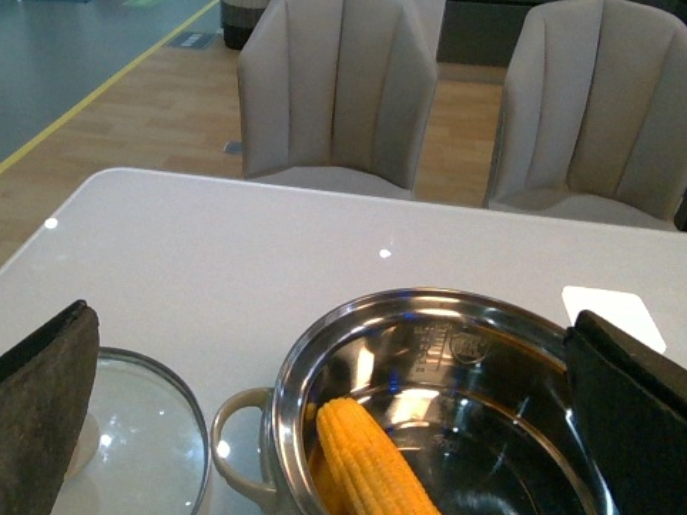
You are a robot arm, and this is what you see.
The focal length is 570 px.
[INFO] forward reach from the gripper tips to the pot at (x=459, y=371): 231 millimetres
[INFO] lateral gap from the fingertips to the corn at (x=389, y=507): right: 51 millimetres
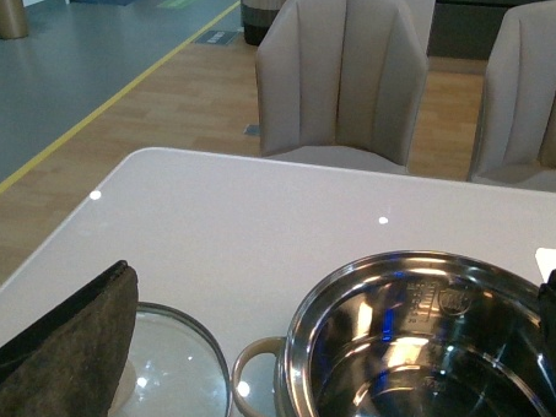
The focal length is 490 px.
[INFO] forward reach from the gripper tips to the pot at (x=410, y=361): 215 millimetres
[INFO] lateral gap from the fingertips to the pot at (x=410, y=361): right: 97 millimetres
